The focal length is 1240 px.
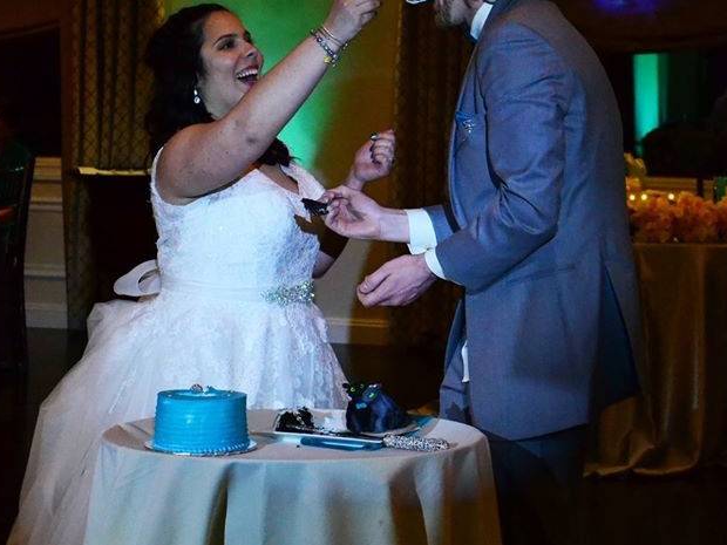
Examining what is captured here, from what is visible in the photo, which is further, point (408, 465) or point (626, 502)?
point (626, 502)

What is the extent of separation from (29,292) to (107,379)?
6548mm

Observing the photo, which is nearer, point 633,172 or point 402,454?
point 402,454

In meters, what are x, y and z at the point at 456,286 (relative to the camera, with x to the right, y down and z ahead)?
(0.58, 0.09, 7.75)

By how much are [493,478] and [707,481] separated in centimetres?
275

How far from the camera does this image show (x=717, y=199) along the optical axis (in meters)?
5.34

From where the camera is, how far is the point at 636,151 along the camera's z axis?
8040mm

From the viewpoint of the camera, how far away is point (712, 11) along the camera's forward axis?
734cm

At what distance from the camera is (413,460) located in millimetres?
1828

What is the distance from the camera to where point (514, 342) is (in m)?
2.04

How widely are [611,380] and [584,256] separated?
237mm

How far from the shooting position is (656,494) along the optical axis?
4.31 m

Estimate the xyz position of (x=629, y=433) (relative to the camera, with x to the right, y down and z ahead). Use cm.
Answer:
(97, 59, 455)

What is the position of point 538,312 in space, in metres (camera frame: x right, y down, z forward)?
(0.29, 0.07, 2.03)

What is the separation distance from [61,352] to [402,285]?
5.79 metres

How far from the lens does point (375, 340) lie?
8.27 meters

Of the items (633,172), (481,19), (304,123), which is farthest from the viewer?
(304,123)

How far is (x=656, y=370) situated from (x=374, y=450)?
288 cm

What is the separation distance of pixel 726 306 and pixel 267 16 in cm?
459

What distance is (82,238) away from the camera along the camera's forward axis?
8647mm

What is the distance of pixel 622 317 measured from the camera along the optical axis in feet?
6.84

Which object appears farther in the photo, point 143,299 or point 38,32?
point 38,32

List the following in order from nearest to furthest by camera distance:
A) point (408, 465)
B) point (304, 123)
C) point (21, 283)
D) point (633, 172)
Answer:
1. point (408, 465)
2. point (633, 172)
3. point (21, 283)
4. point (304, 123)
